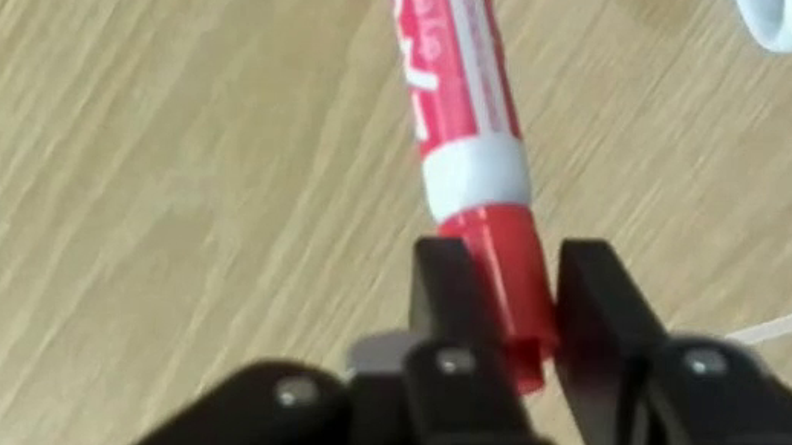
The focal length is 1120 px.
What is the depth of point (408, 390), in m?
0.123
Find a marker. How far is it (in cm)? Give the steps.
Pixel: (471, 155)
Opposite edges: (408, 80), (504, 62)
Apparent size = √((504 − 408)² + (80 − 62)²) = 98 px
Physical size ≈ 1.6 cm
Depth = focal length × physical size / apparent size = 1120 × 1.6 / 98 = 18.3 cm
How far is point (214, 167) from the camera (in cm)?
37.2
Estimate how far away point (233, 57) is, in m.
0.363
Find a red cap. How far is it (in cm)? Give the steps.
Pixel: (499, 228)
Opposite edges: (478, 208), (550, 356)
Apparent size = √((550 − 478)² + (356 − 208)²) = 165 px
Physical size ≈ 2.4 cm
Depth = focal length × physical size / apparent size = 1120 × 2.4 / 165 = 16.3 cm
